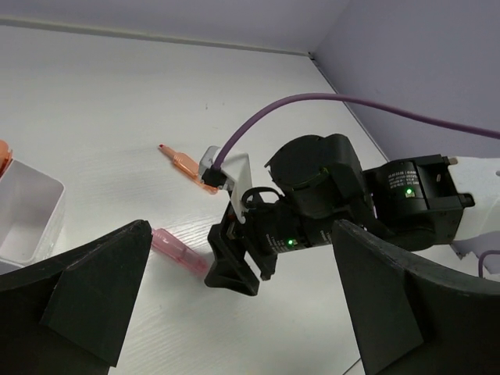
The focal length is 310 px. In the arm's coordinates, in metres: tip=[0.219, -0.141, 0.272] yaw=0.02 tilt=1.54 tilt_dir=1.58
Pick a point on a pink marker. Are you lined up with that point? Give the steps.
Pink marker: at (178, 251)
Going straight down, the gripper lands at: (142, 336)
Error right in the image ~ 0.024 m
Error up in the image ~ 0.104 m
Image right, in the arm's axes = (cos(yaw), sin(yaw)) = (cos(0.02), sin(0.02)) = (1.000, 0.020)
Image up, in the arm's axes = (-sin(yaw), cos(yaw)) = (-0.020, 1.000)
Move = error right * image right + error up * image up = 0.024 * (1.000, 0.020) + 0.104 * (-0.020, 1.000) = (0.022, 0.104) m
Target = tip + move = (0.219, -0.141) + (0.022, 0.104) = (0.241, -0.037) m
Length of the move = sqrt(0.022**2 + 0.104**2) = 0.106 m
Lined up (within 0.02 m)? 0.106 >= 0.02, so no
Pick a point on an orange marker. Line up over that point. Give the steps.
Orange marker: at (186, 166)
Going straight down, the gripper lands at: (142, 336)
Error right in the image ~ 0.014 m
Error up in the image ~ 0.246 m
Image right, in the arm's axes = (cos(yaw), sin(yaw)) = (cos(0.02), sin(0.02)) = (1.000, 0.020)
Image up, in the arm's axes = (-sin(yaw), cos(yaw)) = (-0.020, 1.000)
Move = error right * image right + error up * image up = 0.014 * (1.000, 0.020) + 0.246 * (-0.020, 1.000) = (0.009, 0.246) m
Target = tip + move = (0.219, -0.141) + (0.009, 0.246) = (0.228, 0.105) m
Length of the move = sqrt(0.009**2 + 0.246**2) = 0.246 m
Lined up before the move (within 0.02 m)? 0.246 >= 0.02, so no
